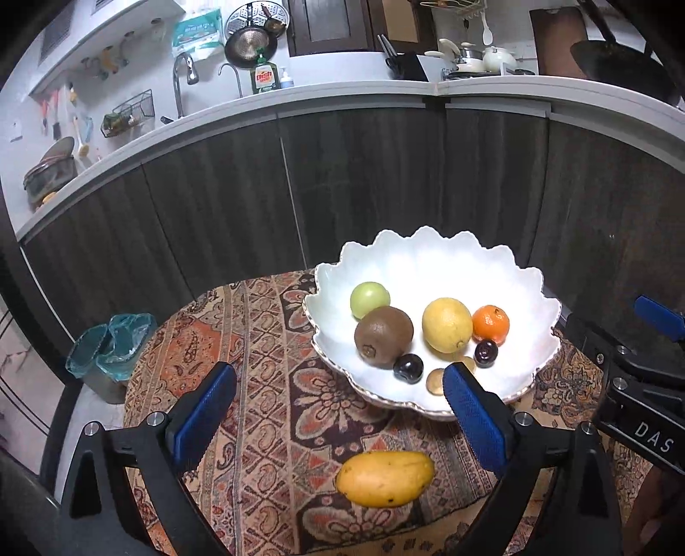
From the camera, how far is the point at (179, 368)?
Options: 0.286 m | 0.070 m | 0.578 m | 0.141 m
0.286 m
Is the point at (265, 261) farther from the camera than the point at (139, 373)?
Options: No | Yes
Yes
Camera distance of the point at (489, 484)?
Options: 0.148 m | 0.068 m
0.148 m
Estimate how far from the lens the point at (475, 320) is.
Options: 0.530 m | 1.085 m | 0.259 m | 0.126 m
0.259 m
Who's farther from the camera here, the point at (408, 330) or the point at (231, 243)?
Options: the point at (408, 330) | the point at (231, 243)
the point at (231, 243)
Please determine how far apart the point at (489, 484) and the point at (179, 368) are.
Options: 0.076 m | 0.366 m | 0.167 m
0.366 m
